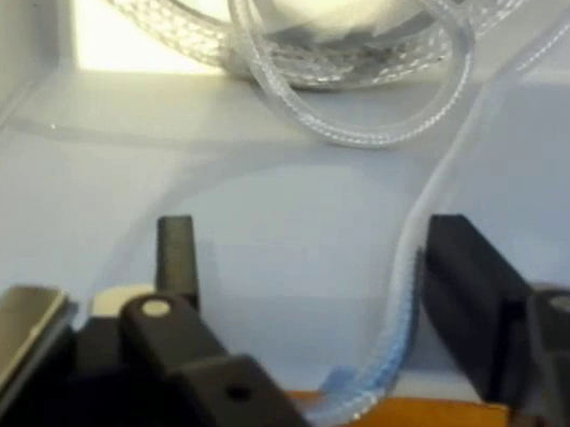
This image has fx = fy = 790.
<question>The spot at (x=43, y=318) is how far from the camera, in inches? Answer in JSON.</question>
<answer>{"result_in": 4.4}</answer>
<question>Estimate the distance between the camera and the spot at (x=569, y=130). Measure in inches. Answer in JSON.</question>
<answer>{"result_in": 10.2}</answer>
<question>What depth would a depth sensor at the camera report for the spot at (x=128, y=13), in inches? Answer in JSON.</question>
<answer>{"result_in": 10.7}</answer>
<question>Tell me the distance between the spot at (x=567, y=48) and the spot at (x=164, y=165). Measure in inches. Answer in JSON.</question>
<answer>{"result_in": 6.2}</answer>
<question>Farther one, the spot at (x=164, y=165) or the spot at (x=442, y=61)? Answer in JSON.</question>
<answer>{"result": "spot at (x=442, y=61)"}</answer>
